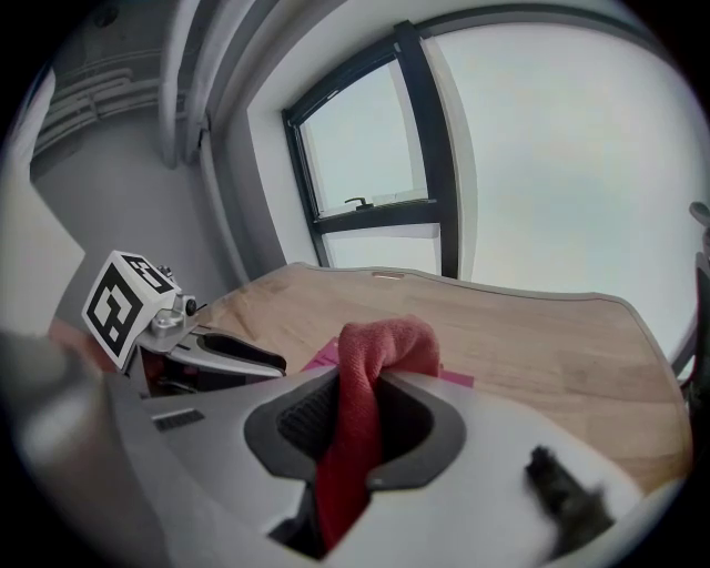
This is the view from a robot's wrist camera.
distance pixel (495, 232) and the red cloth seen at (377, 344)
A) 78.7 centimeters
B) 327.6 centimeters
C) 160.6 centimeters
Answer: A) 78.7 centimeters
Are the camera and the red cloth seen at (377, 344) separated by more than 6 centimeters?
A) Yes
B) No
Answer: A) Yes
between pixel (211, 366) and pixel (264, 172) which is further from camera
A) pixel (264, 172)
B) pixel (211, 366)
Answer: A) pixel (264, 172)
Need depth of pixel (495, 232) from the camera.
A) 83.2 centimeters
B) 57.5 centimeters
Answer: B) 57.5 centimeters
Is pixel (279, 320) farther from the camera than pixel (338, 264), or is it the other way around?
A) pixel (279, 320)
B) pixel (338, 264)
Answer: B) pixel (338, 264)
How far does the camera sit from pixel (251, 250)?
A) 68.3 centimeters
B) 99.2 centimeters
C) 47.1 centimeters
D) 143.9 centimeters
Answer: D) 143.9 centimeters
